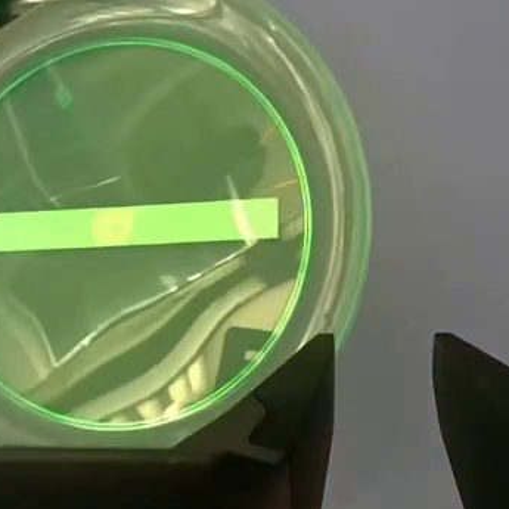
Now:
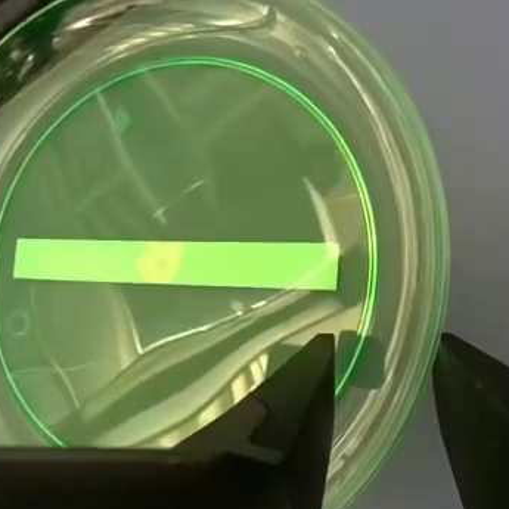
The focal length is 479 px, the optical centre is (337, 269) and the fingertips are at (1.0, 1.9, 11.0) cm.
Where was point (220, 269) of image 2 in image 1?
[172, 229]
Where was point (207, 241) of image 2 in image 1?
[153, 205]
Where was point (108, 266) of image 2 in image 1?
[59, 234]
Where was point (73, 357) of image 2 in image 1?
[33, 329]
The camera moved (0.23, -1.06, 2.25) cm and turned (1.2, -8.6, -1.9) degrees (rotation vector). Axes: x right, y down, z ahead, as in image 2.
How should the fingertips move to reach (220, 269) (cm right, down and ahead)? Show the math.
In image 1: (172, 229)
Lens distortion: small
Corrected for the turn = (172, 229) rotated by (-1.2, 8.6, 1.9) degrees = (250, 236)
Parallax in y = 236 - 269 = -33 px
Pixels from centre = 236 - 269 = -33 px
Depth = (focal length * move down - pixels from centre * move ahead) / parallax = (479 * (-1.06) - (-33) * 2.25) / (-33) = (-507.74 - (-74.25)) / (-33) = -433.49 / (-33) = 13.1 cm
Right of the camera = (x - centre x) * depth / focal length = (220 - 337) * 13.1 / 479 = -3.2 cm
Down from the camera = (y - centre y) * depth / focal length = (269 - 269) * 13.1 / 479 = 0.0 cm
Offset = (right, down, depth) - fingertips = (-3.2, 0.0, 13.1) - (1.0, 1.9, 11.0) = (-4.2, -1.9, 2.1) cm
If I closed now, would that point be between the fingertips? no
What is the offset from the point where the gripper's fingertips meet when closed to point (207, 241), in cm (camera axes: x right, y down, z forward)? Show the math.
In image 1: (153, 205)
Lens distortion: small
Corrected for the turn = (153, 205) rotated by (-1.2, 8.6, 1.9) degrees = (234, 213)
Parallax in y = 213 - 241 = -28 px
Pixels from centre = 213 - 269 = -56 px
Depth = (focal length * move down - pixels from centre * move ahead) / parallax = (479 * (-1.06) - (-56) * 2.25) / (-28) = (-507.74 - (-126)) / (-28) = -381.74 / (-28) = 13.6 cm
Right of the camera = (x - centre x) * depth / focal length = (207 - 337) * 13.6 / 479 = -3.7 cm
Down from the camera = (y - centre y) * depth / focal length = (241 - 269) * 13.6 / 479 = -0.8 cm
Offset = (right, down, depth) - fingertips = (-3.7, -0.8, 13.6) - (1.0, 1.9, 11.0) = (-4.7, -2.7, 2.6) cm
If I closed now, would that point be between the fingertips? no
